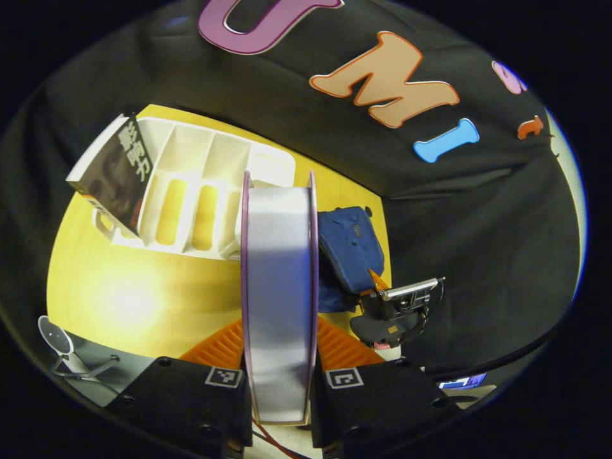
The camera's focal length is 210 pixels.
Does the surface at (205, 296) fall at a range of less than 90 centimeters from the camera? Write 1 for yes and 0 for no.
1
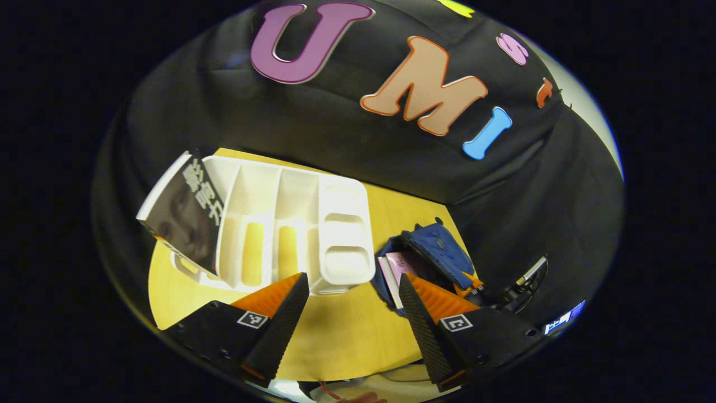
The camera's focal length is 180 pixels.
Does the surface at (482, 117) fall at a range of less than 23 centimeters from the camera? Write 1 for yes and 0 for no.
0
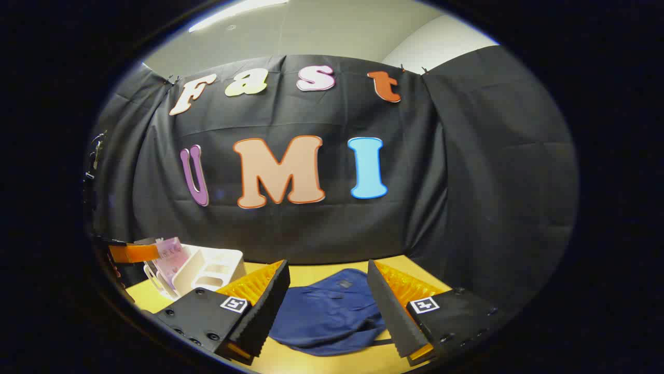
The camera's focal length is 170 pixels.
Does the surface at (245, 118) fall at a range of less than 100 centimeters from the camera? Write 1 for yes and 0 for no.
1
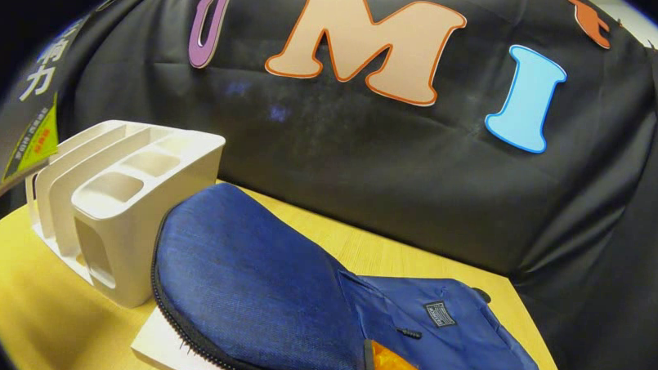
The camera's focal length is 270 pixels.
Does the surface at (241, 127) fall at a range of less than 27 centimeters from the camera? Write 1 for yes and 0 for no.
0
